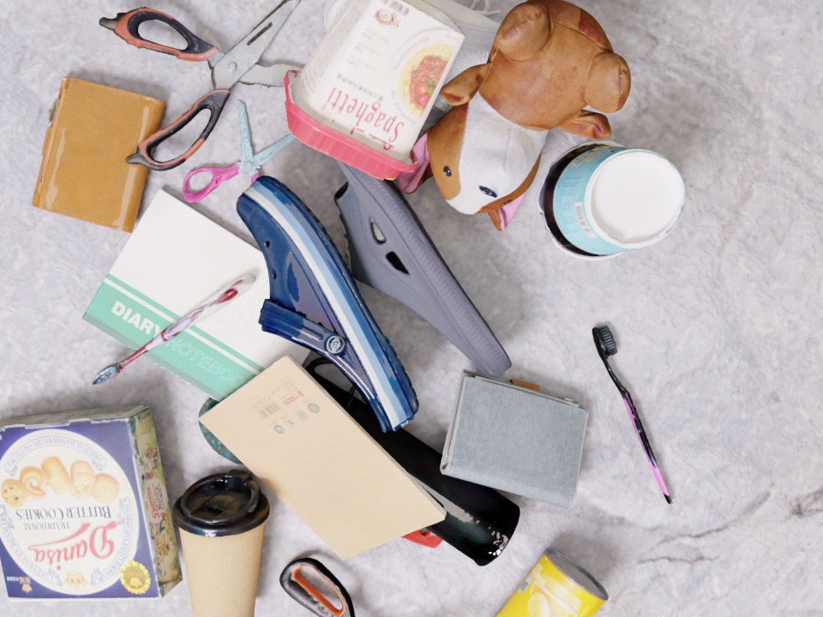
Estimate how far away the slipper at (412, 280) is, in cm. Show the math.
Edges: (342, 163), (478, 370)
True size across the view ~ 22.3 cm
Apparent size = sqrt((478 - 342)**2 + (370 - 163)**2) = 248 px
Focal length ~ 790 px
Distance from the camera = focal length * true size / apparent size = 790 * 22.3 / 248 = 71.0 cm
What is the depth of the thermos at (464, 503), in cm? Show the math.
Edges: (306, 367), (517, 524)
True size across the view ~ 25.0 cm
Apparent size = sqrt((517 - 306)**2 + (524 - 367)**2) = 263 px
Distance from the camera = focal length * true size / apparent size = 790 * 25.0 / 263 = 75.1 cm
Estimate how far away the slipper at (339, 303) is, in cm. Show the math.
Edges: (251, 182), (390, 431)
True size across the view ~ 25.5 cm
Apparent size = sqrt((390 - 251)**2 + (431 - 182)**2) = 285 px
Distance from the camera = focal length * true size / apparent size = 790 * 25.5 / 285 = 70.7 cm
